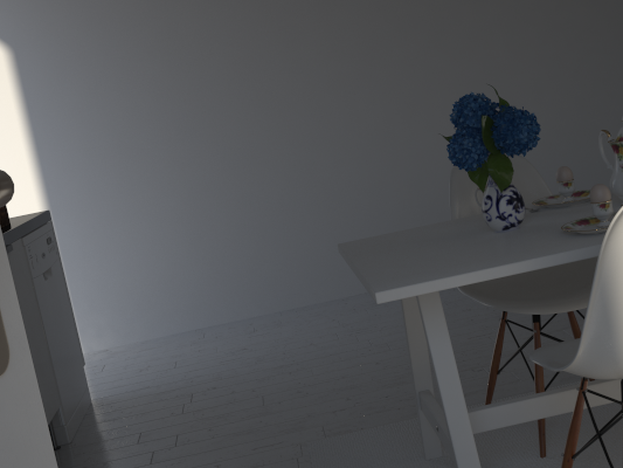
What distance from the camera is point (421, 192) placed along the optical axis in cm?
557

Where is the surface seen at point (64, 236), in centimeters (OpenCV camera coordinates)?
(-129, 1, 546)

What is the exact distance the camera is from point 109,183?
5447 mm

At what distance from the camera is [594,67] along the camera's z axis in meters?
5.56

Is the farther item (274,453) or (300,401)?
(300,401)

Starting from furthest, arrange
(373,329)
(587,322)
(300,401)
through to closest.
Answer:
1. (373,329)
2. (300,401)
3. (587,322)

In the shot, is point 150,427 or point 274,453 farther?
point 150,427

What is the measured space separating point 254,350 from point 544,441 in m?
2.18

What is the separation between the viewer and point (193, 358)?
4.90 metres

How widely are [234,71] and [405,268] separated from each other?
3.24 m

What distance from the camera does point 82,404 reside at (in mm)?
4278

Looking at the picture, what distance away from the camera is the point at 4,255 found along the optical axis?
2.86 feet

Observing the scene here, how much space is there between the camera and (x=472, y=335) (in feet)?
14.0

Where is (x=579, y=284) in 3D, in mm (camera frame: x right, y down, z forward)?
(781, 148, 3003)

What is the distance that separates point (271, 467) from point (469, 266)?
125 cm

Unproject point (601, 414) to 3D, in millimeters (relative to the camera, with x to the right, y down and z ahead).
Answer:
(860, 535, 3056)

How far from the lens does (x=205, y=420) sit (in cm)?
386

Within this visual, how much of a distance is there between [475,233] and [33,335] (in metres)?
1.78

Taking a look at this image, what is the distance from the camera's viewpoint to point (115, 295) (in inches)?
217

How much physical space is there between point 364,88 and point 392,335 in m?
1.53

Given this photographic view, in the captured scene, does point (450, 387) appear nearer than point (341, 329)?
Yes

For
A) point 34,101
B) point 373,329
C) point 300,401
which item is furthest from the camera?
point 34,101

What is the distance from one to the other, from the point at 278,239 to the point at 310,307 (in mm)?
399
